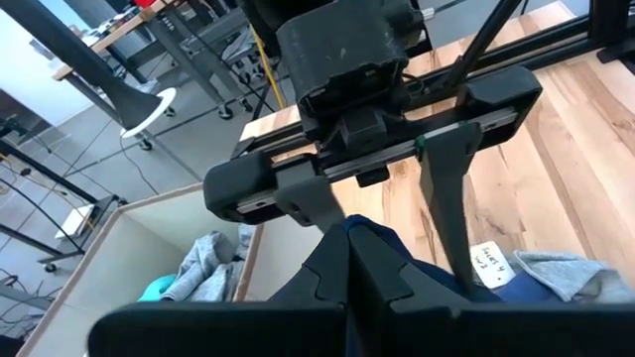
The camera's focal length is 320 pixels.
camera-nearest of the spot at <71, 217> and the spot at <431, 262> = The spot at <431, 262>.
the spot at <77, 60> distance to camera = 1625 millimetres.
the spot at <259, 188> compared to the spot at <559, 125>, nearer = The spot at <259, 188>.
